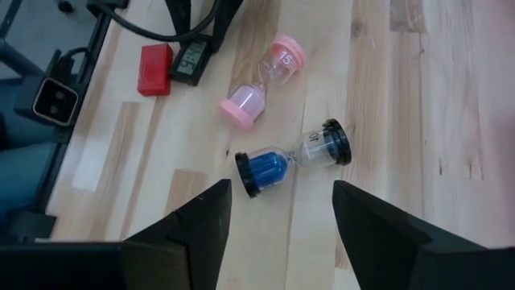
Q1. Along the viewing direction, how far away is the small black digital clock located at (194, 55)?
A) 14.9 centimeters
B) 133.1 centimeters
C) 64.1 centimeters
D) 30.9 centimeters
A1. D

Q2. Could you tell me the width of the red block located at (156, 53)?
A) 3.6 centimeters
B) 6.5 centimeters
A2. A

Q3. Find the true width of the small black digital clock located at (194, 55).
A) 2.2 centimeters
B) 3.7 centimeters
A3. B

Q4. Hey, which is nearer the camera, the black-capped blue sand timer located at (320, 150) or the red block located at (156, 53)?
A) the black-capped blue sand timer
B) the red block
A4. A

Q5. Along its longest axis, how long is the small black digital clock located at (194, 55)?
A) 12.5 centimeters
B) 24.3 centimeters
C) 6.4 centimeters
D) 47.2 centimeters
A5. C

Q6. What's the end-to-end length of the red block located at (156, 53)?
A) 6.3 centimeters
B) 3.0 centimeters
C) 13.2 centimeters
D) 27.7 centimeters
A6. A

